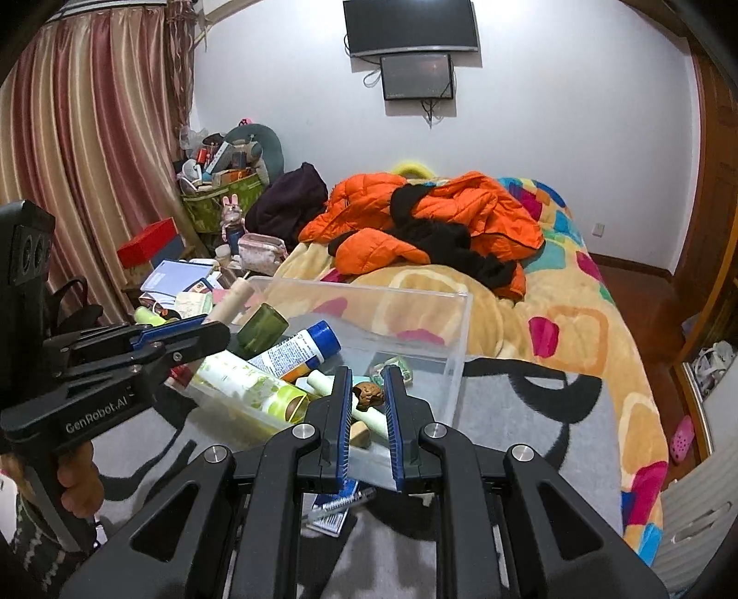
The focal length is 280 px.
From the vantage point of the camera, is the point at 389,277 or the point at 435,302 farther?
the point at 389,277

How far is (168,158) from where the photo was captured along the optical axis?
1462 mm

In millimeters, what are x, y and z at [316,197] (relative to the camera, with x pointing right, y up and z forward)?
(-180, 418, 1036)

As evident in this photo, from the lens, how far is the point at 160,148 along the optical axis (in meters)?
1.363

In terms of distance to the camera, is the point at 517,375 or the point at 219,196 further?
the point at 219,196

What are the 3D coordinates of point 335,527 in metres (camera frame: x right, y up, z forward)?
(-0.020, -0.159, 0.158)

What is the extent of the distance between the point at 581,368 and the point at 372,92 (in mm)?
1717

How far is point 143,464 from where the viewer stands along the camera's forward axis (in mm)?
199

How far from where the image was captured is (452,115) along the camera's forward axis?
1316mm

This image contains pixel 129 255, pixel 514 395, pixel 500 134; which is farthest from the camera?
pixel 500 134

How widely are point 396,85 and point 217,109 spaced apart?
1.368m

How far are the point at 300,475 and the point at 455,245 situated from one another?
0.572m

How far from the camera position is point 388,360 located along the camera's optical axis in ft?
0.936

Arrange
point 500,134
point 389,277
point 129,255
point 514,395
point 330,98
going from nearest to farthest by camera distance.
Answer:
1. point 514,395
2. point 389,277
3. point 129,255
4. point 500,134
5. point 330,98

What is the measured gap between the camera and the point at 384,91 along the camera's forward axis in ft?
4.174

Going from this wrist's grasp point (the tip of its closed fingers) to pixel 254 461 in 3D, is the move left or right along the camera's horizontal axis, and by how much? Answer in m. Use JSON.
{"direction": "left", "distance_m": 0.032}

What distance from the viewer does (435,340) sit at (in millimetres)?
276

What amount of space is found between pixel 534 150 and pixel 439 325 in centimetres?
167.1

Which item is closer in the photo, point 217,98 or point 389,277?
point 389,277

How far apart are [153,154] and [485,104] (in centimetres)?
206.7

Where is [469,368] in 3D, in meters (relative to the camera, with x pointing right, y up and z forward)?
(0.104, -0.061, 0.262)

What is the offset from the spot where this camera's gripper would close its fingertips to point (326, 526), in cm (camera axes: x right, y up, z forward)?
(-2.8, -12.3, 3.0)

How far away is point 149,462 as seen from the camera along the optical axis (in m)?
0.202

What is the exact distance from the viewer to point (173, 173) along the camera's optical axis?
60.49 inches

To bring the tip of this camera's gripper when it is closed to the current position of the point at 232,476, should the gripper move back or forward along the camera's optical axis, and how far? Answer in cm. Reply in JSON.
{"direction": "back", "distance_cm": 6.9}

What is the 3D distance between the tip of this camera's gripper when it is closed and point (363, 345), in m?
0.181

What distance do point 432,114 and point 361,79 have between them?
0.480 m
